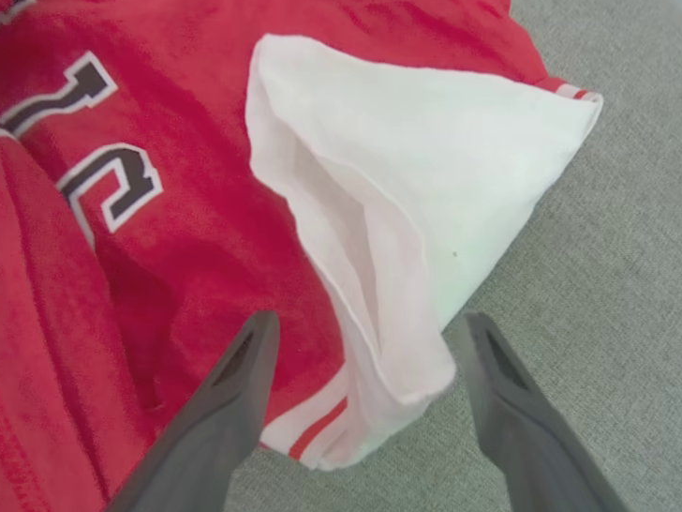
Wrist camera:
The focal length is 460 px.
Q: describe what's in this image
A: A red garment with dark, white-edged lettering and a white section with striped trim lies on a grey fabric-like surface, with two dark gripper fingers around part of the white cloth.
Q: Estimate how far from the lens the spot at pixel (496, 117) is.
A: About 140 millimetres
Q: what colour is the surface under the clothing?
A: It's grey.
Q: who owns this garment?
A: I can't tell who owns it from a photo.
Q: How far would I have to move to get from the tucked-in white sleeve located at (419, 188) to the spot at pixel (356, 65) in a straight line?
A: About 44 millimetres
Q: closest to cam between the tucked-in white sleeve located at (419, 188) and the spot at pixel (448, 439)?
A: The tucked-in white sleeve located at (419, 188)
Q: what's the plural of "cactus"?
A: Cacti or cactuses
